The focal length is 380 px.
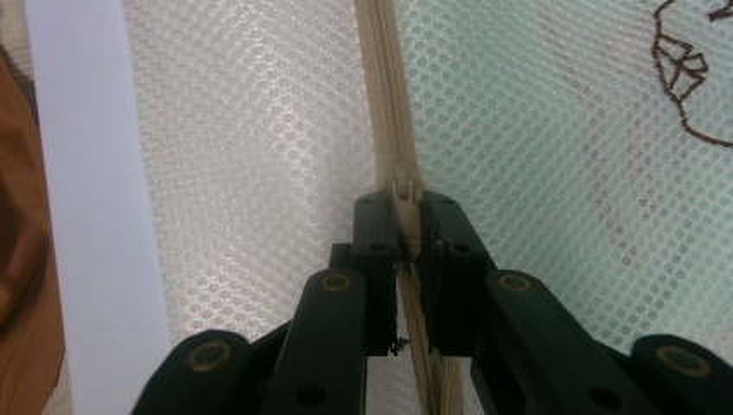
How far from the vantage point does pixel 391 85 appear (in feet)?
0.37

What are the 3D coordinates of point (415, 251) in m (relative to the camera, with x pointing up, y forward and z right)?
(-0.011, 0.096, 0.013)

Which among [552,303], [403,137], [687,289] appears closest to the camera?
[552,303]

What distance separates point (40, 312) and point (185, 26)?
6.62 inches

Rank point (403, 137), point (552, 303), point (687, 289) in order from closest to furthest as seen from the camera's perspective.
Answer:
point (552, 303) < point (403, 137) < point (687, 289)

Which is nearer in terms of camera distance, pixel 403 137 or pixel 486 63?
pixel 403 137

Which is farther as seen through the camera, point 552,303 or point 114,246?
point 114,246

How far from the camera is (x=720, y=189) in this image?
12.9 cm

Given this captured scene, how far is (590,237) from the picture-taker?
0.13 metres

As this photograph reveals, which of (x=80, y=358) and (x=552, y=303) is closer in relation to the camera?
(x=552, y=303)

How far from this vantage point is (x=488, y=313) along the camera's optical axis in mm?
68

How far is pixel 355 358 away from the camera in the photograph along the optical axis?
52 millimetres

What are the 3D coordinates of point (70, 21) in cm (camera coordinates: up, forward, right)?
(6.4, 13.0, -10.3)

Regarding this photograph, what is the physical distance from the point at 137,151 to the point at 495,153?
0.410ft

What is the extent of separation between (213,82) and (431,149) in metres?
0.08

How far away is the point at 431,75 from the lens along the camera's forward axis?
0.13 meters

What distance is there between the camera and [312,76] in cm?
12.9

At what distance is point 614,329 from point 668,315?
0.065 feet

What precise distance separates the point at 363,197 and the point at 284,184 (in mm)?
41

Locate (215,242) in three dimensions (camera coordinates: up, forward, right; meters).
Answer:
(-0.012, 0.129, -0.052)

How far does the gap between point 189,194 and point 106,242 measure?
32 mm

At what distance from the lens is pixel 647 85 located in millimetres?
134

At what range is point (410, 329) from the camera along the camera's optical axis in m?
0.10
